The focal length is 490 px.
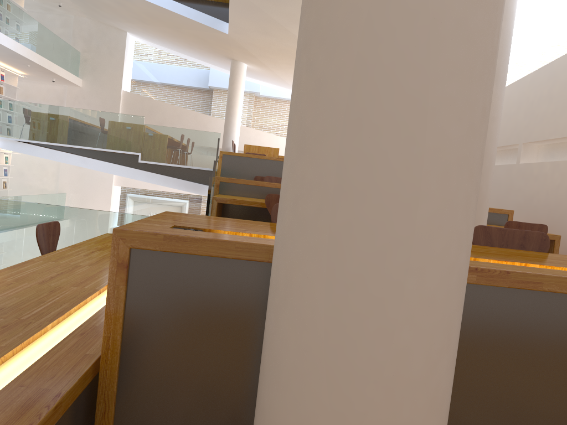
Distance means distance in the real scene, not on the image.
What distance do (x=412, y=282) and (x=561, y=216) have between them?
5.16 m

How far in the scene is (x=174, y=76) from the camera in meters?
14.8

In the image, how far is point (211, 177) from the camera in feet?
13.0

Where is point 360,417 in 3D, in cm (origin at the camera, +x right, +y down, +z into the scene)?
(14, 38, 92)

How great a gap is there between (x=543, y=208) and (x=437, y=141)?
5.44 meters

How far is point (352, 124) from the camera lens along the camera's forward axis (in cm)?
91

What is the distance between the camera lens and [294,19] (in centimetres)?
803

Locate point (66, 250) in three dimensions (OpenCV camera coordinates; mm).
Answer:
(-1316, 230, 2980)

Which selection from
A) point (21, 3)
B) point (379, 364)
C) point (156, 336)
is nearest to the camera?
point (379, 364)

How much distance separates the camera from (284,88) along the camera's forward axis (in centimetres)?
1498

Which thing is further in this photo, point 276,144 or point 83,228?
point 276,144

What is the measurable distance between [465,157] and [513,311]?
68 centimetres

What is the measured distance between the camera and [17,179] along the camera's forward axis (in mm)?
14509

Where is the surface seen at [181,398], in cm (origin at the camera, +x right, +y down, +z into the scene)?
(-28, 52, 136)

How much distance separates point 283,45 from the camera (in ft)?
32.9

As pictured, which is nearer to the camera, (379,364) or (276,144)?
(379,364)

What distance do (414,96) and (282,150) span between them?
46.2 feet

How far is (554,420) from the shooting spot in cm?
143

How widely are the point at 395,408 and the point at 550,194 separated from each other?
5.41 m

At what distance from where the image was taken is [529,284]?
1385 millimetres

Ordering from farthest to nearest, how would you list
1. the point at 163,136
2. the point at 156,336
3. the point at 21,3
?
the point at 21,3
the point at 163,136
the point at 156,336

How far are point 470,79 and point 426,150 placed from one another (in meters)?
0.16

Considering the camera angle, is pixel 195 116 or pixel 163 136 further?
pixel 195 116
